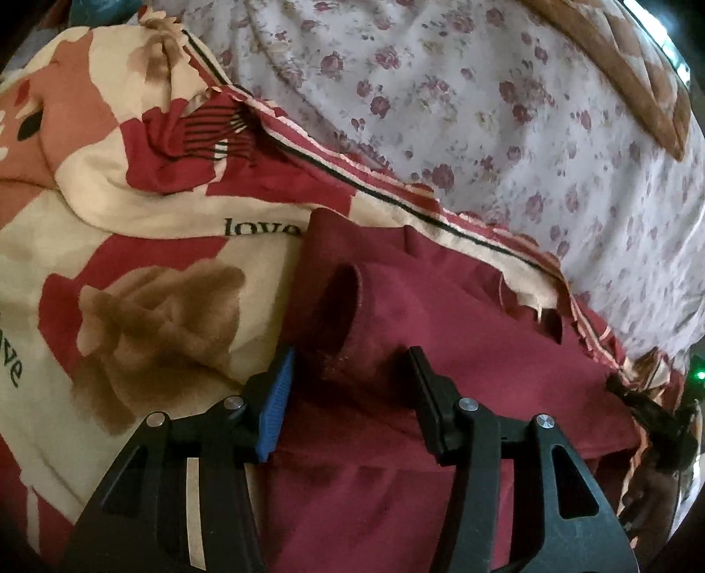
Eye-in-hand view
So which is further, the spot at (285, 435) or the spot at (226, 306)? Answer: The farther one is the spot at (226, 306).
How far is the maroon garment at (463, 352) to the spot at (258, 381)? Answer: 106 mm or so.
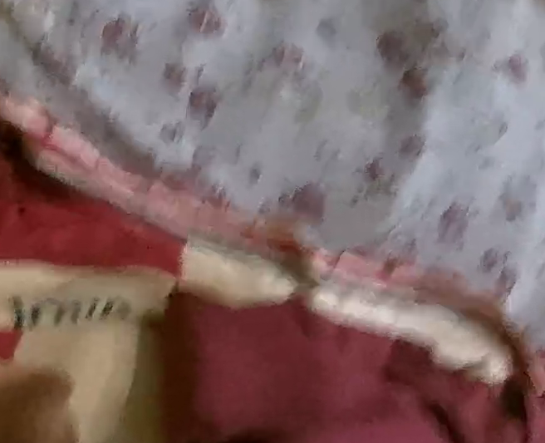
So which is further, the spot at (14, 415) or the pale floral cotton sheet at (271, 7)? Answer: The farther one is the pale floral cotton sheet at (271, 7).
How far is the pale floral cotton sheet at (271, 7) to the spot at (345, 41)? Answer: 56 mm or so.
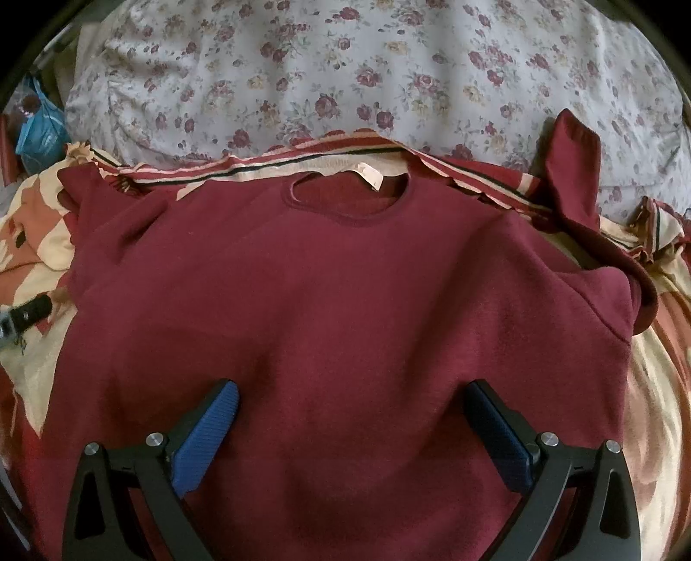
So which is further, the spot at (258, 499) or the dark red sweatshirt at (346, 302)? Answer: The farther one is the dark red sweatshirt at (346, 302).
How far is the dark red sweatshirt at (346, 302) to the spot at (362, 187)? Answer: 129 mm or so.
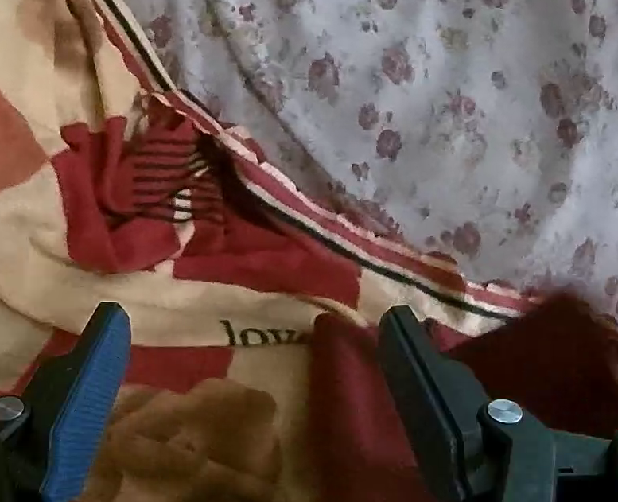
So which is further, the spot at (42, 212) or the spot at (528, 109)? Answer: The farther one is the spot at (528, 109).
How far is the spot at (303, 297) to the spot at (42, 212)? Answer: 161 mm or so.
